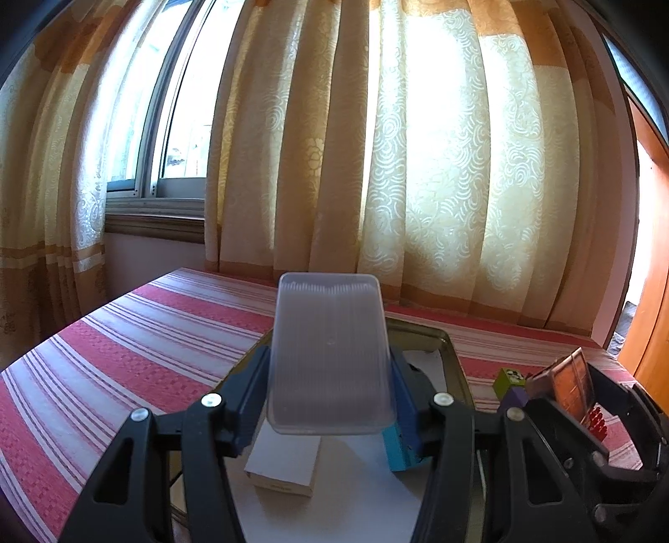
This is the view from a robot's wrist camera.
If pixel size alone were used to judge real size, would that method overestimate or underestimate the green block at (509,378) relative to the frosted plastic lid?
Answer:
underestimate
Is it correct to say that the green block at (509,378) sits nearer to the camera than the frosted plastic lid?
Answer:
no
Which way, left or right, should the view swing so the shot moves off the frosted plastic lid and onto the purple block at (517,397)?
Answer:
right
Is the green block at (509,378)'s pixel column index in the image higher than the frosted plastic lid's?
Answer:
yes
